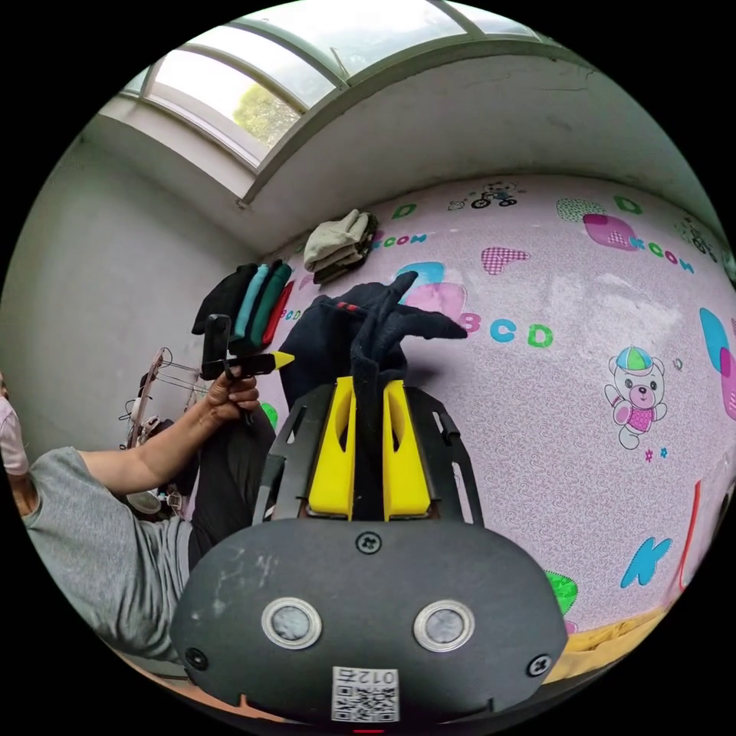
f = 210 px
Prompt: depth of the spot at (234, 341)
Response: 31.2 inches.

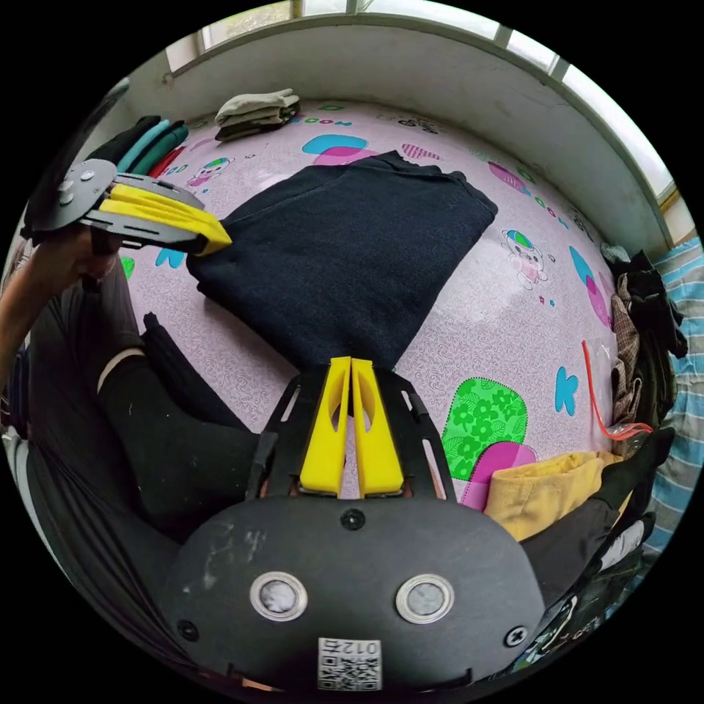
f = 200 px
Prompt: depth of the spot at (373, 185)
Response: 10.2 inches.

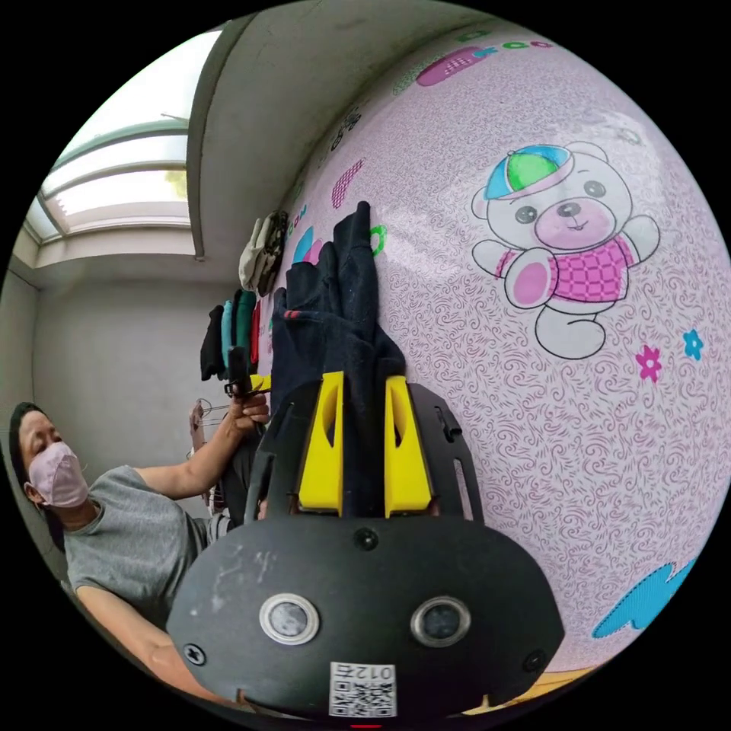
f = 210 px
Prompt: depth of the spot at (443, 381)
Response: 6.1 inches.

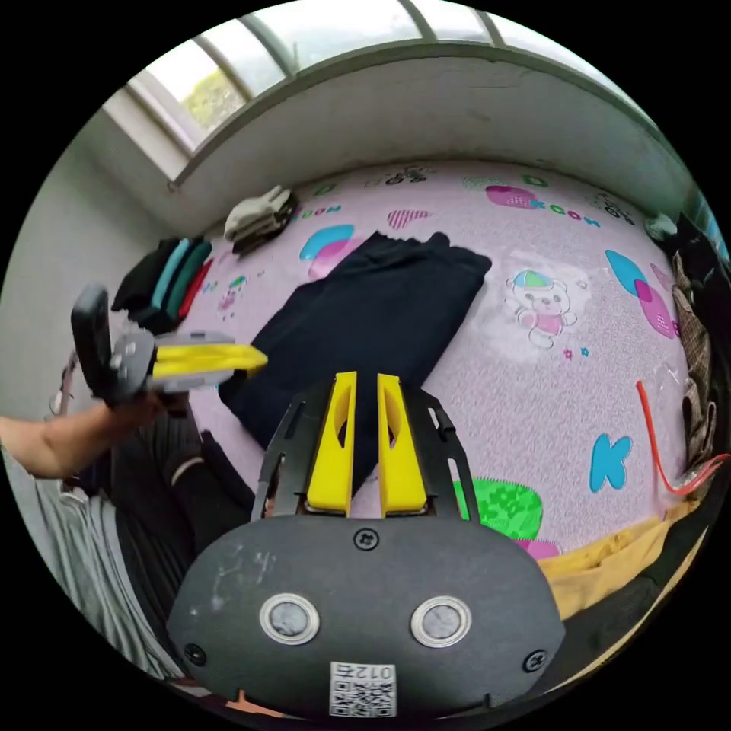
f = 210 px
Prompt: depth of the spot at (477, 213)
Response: 15.2 inches.

